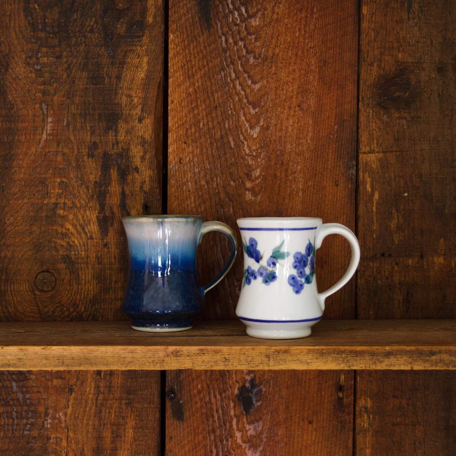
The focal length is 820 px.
the mug handle at (353, 262) longest dimension (cm):
9.2
the pedestal foot of mug at (278, 333) longest dimension (cm):
6.5
the pedestal foot of mug at (278, 333) distance from lens (cm):
82.2
measured distance the pedestal foot of mug at (278, 333) to the handmade pottery mug at (286, 274) (cm):
6.0
breadth of the handmade pottery mug at (286, 274) (cm):
12.9
